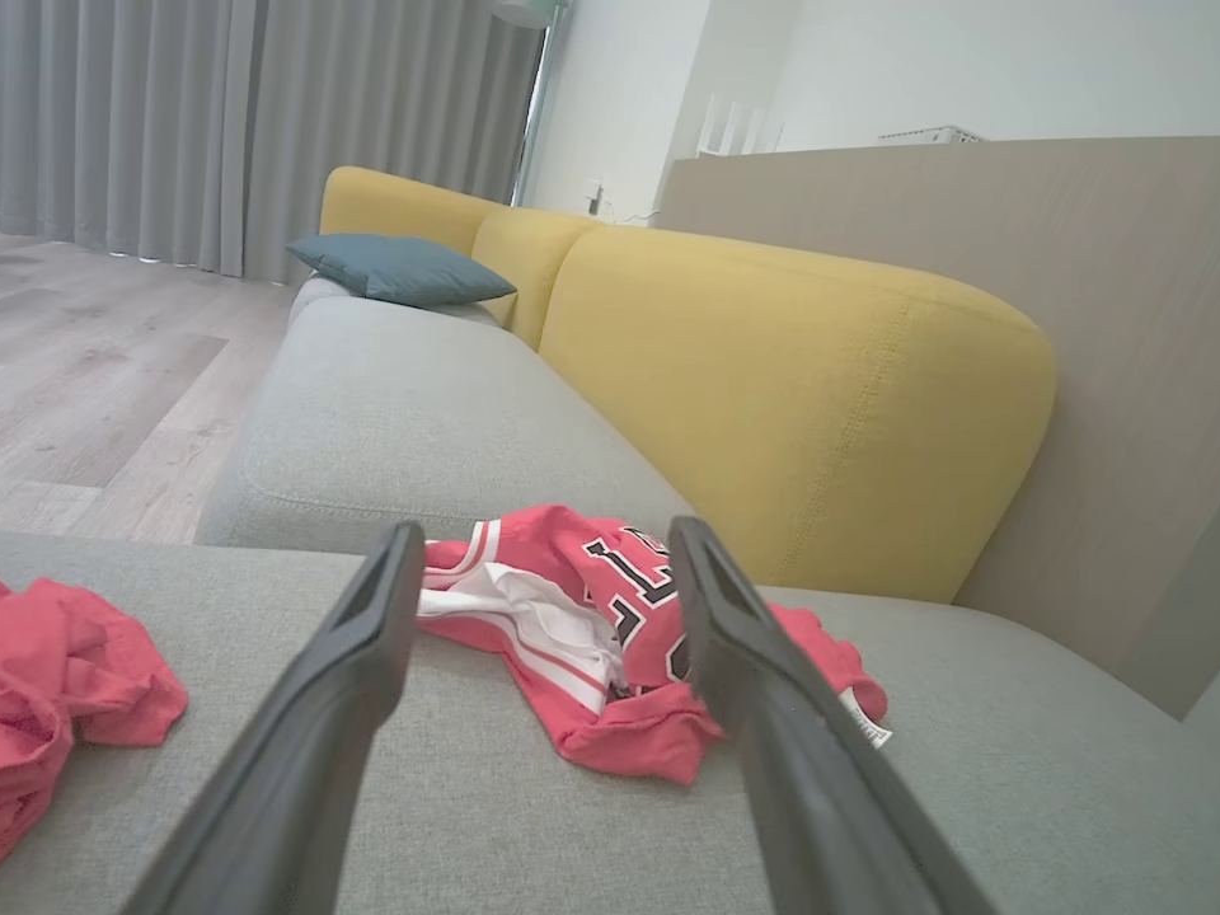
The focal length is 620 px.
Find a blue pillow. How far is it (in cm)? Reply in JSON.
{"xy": [409, 271], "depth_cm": 161.1}
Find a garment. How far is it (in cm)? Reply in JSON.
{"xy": [550, 592], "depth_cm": 33.9}
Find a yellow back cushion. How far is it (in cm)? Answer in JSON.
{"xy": [827, 385], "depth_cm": 67.1}
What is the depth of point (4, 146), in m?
2.80
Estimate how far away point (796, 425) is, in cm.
70.2
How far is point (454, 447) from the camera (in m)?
0.71
